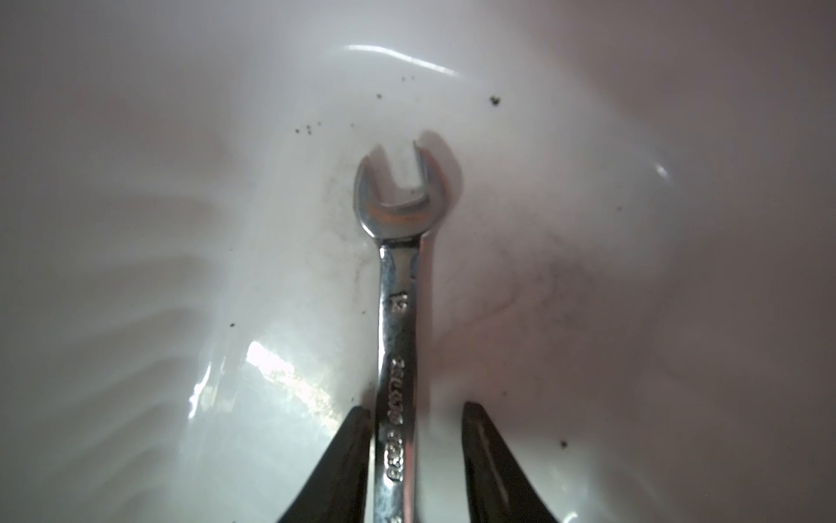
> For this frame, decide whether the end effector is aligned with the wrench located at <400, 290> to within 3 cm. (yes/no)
No
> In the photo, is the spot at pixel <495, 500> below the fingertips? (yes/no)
Yes
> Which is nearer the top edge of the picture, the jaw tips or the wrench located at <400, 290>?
The wrench located at <400, 290>
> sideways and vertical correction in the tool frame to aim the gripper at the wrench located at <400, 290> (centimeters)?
Left: 0.4 cm, then up: 4.3 cm
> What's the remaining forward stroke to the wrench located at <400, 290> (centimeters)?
0.9 cm
